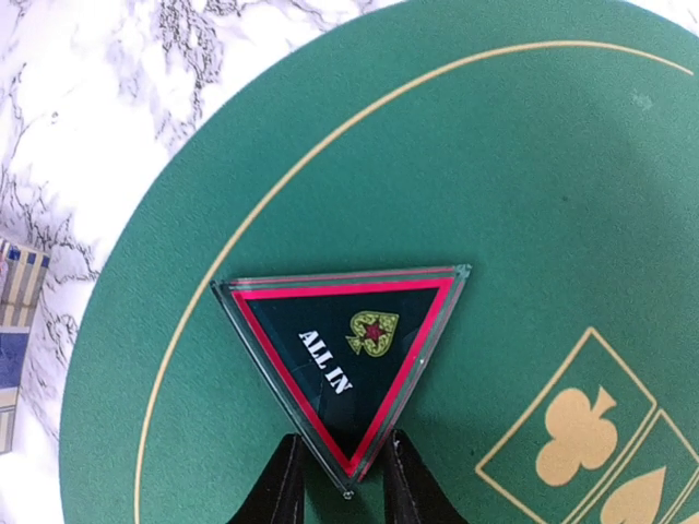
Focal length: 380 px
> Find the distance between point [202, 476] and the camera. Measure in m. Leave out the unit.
0.097
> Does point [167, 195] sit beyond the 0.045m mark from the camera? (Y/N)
Y.
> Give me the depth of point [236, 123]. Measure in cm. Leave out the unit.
11.5
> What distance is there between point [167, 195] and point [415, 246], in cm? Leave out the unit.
7.9
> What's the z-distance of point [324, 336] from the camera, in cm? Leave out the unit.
9.7
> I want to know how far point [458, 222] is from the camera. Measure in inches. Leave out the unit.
4.1
